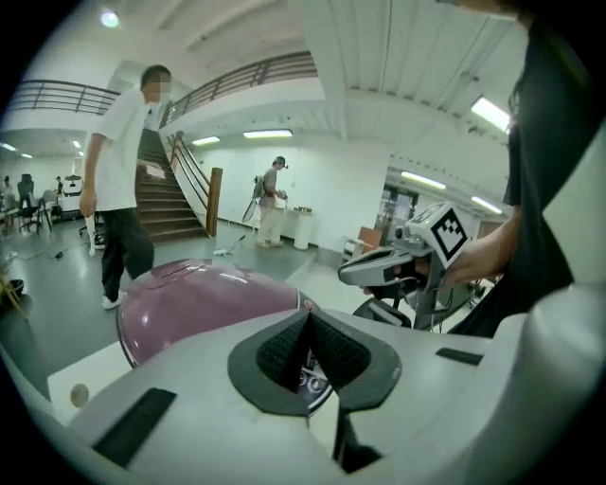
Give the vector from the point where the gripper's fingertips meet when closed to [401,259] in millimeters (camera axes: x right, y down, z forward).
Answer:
(118, -29, 58)

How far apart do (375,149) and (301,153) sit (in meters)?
1.603

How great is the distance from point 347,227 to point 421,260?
2.892 meters

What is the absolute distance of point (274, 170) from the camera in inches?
86.29

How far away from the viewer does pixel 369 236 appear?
107.49 inches

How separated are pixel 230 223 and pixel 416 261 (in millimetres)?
4276

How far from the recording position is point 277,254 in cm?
240.6

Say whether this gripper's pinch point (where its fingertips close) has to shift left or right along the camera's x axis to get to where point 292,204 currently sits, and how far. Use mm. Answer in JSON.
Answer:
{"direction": "left", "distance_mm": 350}

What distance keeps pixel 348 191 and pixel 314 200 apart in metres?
0.748

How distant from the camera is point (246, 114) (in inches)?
81.21

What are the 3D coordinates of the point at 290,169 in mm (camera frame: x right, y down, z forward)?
(-387, -1651, 3078)

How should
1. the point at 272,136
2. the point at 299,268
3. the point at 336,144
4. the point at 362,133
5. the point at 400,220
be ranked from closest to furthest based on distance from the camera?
the point at 299,268, the point at 362,133, the point at 336,144, the point at 272,136, the point at 400,220

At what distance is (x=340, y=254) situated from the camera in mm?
3054

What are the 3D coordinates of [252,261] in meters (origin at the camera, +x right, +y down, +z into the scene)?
(-0.764, 0.301, 1.910)

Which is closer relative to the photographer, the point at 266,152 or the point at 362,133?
the point at 362,133

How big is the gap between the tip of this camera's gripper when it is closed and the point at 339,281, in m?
2.402

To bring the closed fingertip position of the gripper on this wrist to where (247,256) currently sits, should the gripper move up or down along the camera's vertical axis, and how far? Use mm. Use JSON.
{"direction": "down", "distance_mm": 185}

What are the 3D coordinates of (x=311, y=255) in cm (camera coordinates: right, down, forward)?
(9.7, 28.7, 273.8)

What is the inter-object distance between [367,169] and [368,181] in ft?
0.858

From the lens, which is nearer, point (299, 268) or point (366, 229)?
point (299, 268)

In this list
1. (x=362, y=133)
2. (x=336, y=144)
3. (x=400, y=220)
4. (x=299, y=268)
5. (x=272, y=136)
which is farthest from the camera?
(x=400, y=220)

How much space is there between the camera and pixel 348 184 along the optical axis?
9.145ft

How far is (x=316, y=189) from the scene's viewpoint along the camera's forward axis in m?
2.995

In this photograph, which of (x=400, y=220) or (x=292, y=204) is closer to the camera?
(x=292, y=204)

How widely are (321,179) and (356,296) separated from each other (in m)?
2.382

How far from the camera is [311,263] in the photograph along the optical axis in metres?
2.681

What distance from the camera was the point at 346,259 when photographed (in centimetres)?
265.8
